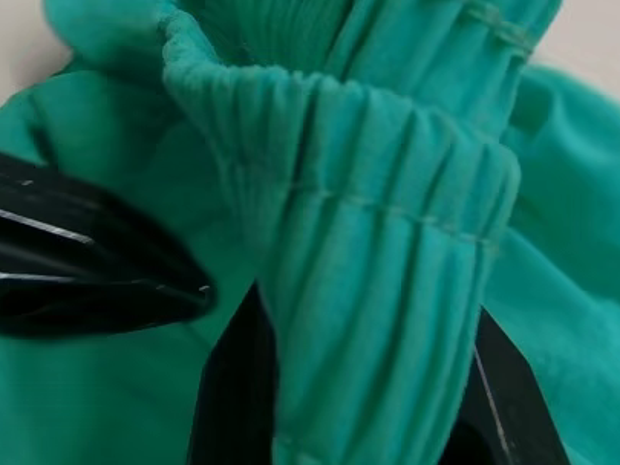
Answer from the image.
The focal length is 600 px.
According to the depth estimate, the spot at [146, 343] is twelve centimetres from the camera.
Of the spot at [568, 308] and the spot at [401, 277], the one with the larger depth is the spot at [568, 308].
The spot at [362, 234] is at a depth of five centimetres.
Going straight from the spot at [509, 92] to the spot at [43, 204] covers nine centimetres.
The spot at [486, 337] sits seven centimetres from the camera.
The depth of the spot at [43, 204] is eleven centimetres.
